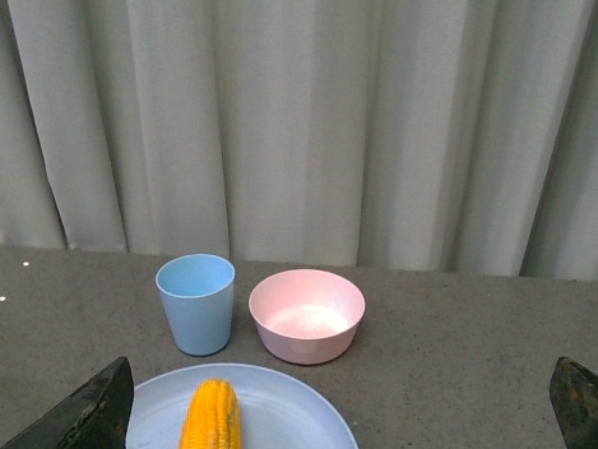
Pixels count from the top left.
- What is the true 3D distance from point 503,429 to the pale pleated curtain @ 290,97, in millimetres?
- approx. 390 mm
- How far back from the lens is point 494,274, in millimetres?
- approx. 663 mm
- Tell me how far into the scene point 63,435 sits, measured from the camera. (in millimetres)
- approx. 74 mm
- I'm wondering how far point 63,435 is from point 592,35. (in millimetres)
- approx. 636 mm
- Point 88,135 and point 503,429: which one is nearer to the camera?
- point 503,429
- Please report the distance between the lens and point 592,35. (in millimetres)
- approx. 554 mm
